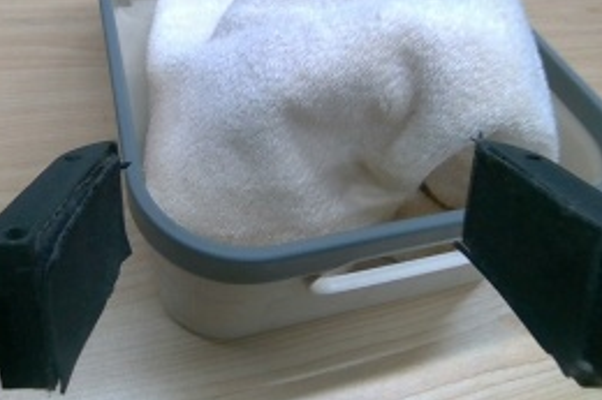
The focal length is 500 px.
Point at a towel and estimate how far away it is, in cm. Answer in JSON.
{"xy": [336, 65], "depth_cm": 16.7}
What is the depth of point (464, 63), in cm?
16.1
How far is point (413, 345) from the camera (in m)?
0.222
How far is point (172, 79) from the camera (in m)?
0.218
